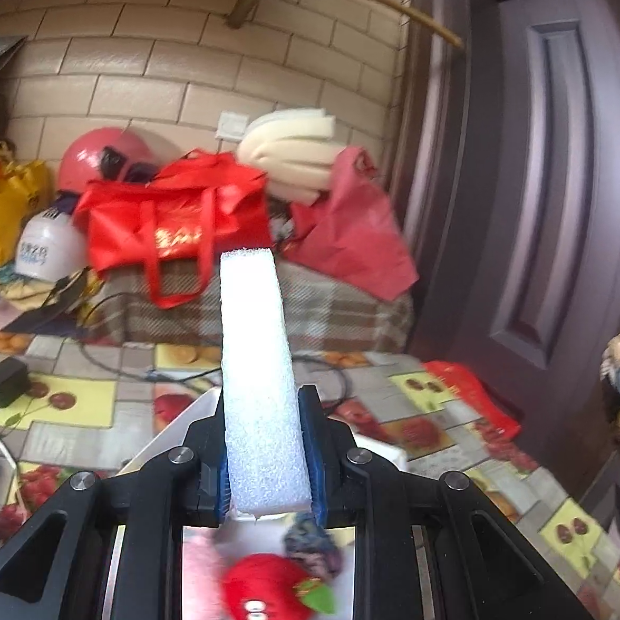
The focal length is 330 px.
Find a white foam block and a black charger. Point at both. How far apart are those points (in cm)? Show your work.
White foam block: at (255, 374), depth ≈ 9.4 cm
Black charger: at (5, 379), depth ≈ 29.2 cm
Offset across the image ≈ 31.6 cm
Depth offset = 29.2 - 9.4 = 19.8 cm
Total distance = √(offset across the image² + depth offset²) = √(31.6² + 19.8²) = 37.3 cm
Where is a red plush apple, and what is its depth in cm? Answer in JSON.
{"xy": [271, 595], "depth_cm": 14.5}
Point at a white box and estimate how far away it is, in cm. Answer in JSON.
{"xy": [171, 437], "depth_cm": 30.0}
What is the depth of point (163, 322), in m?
0.628
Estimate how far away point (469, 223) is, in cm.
71.5
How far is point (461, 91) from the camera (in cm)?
59.5
